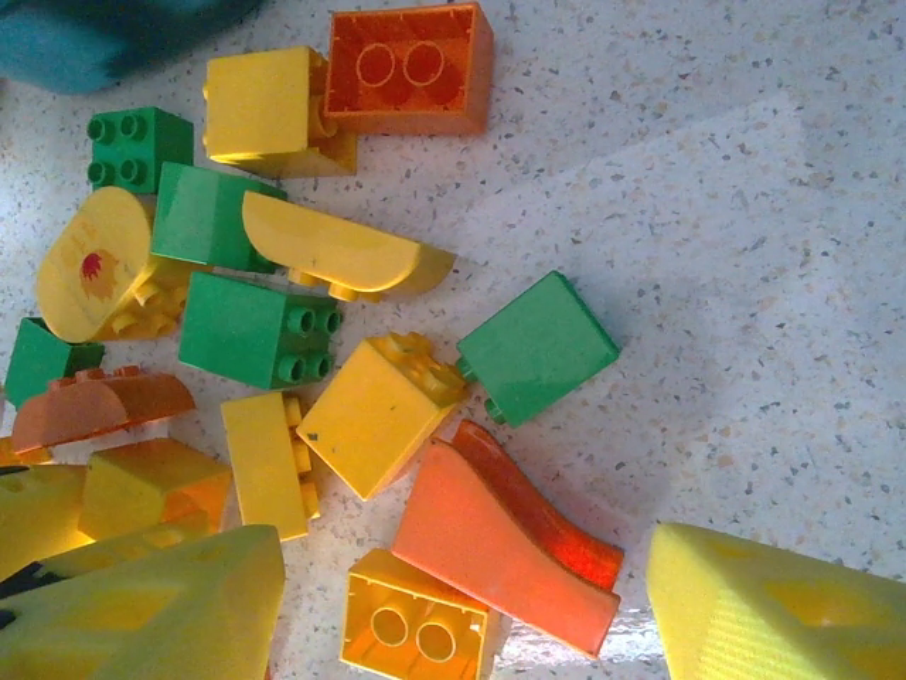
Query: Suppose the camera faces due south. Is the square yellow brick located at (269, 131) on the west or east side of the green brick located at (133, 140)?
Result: west
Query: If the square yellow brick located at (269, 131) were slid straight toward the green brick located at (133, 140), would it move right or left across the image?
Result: left
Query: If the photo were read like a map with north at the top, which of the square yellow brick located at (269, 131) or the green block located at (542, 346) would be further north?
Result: the square yellow brick
